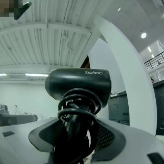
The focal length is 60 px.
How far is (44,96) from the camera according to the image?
2.88m

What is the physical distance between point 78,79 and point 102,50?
242.5cm

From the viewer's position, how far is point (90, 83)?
0.319ft

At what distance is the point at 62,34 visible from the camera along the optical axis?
4.213 feet

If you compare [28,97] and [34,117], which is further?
[28,97]

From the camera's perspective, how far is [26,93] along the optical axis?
2502 mm

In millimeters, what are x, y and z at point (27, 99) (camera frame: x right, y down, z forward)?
(-2998, 884, 2406)

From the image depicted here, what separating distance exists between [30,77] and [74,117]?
3.91m

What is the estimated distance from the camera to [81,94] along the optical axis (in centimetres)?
9.2

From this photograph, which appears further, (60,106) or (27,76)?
(27,76)

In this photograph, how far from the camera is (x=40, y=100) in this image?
2729mm

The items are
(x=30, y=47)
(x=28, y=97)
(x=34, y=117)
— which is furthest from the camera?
(x=28, y=97)

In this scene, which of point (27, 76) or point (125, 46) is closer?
point (125, 46)

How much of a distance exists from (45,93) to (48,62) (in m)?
1.88

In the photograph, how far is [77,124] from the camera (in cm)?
7.5

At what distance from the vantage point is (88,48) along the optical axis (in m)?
1.56

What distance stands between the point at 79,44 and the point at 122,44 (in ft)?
4.72

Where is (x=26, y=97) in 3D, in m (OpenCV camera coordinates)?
(-3.081, 0.821, 2.400)

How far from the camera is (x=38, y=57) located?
180.1 cm

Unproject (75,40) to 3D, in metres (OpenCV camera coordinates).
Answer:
(-0.155, -1.187, 1.504)

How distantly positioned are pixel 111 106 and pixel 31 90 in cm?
377.4

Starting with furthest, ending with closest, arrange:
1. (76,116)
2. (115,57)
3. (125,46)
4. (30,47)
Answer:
(30,47) → (115,57) → (125,46) → (76,116)

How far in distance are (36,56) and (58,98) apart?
244.4cm
